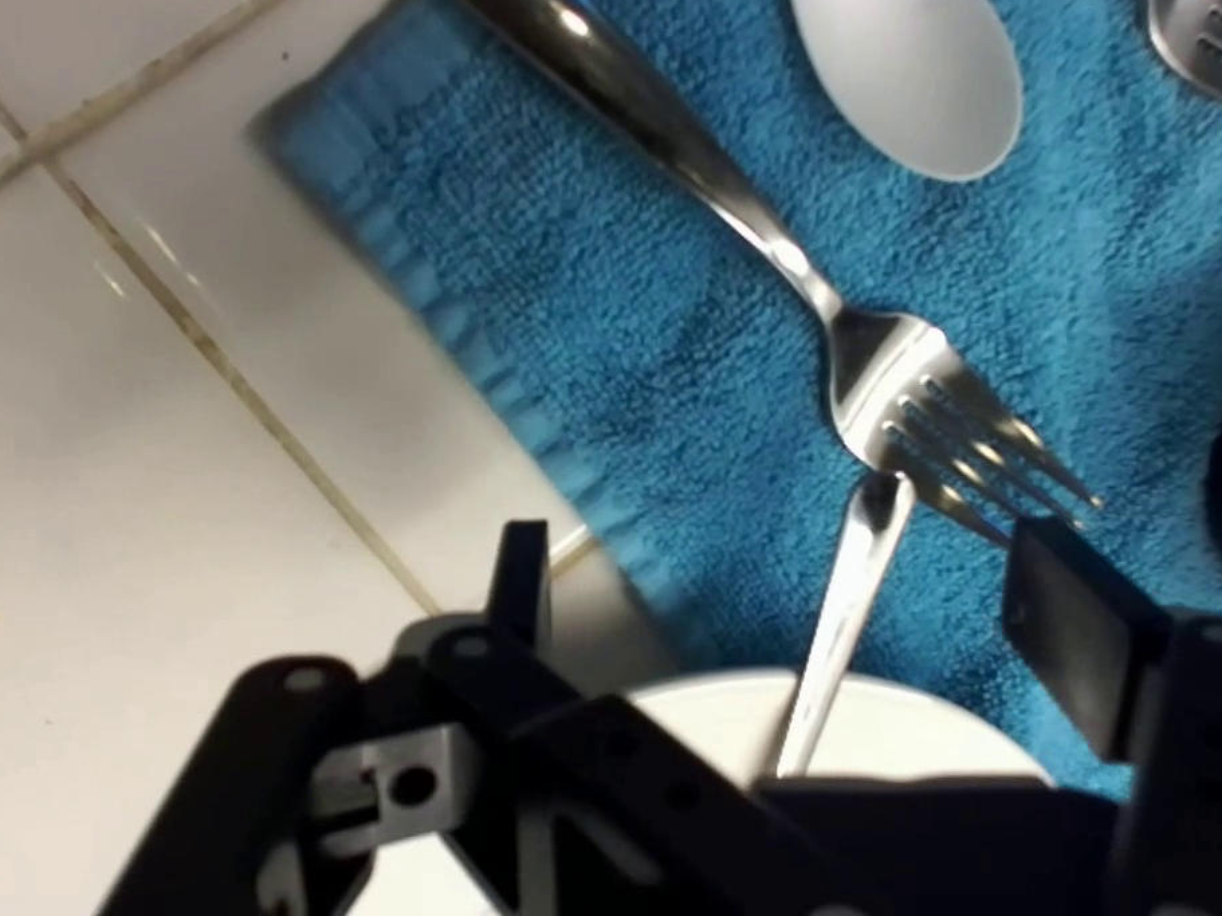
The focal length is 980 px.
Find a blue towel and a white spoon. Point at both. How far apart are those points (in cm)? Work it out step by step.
Blue towel: pixel (1181, 230), depth ~ 21.0 cm
White spoon: pixel (900, 28), depth ~ 18.0 cm
Difference across the image ~ 7.5 cm
Depth difference = 21.0 - 18.0 = 3.0 cm
Straight-line distance = sqrt(difference across the image**2 + depth difference**2) = sqrt(7.5**2 + 3.0**2) = 8.1 cm
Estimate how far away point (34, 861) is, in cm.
17.8
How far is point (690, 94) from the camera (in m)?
0.176
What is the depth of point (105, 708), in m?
0.175
